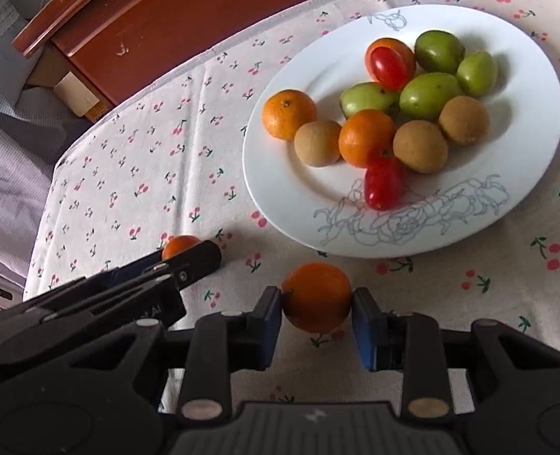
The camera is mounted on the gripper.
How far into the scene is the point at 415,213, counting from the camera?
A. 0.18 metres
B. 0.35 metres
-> A. 0.18 metres
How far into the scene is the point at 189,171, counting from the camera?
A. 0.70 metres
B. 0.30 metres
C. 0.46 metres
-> B. 0.30 metres
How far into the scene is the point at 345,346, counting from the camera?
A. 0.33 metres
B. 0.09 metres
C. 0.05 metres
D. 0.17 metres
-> D. 0.17 metres
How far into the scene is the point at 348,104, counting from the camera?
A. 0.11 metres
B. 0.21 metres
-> B. 0.21 metres
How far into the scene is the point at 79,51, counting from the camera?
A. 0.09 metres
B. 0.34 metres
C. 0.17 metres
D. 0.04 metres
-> B. 0.34 metres
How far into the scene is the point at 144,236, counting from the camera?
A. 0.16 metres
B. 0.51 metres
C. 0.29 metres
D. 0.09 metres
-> C. 0.29 metres
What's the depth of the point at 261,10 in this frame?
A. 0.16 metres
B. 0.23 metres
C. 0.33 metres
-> C. 0.33 metres
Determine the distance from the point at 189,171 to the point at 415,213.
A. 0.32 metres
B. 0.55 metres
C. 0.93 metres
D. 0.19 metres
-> D. 0.19 metres
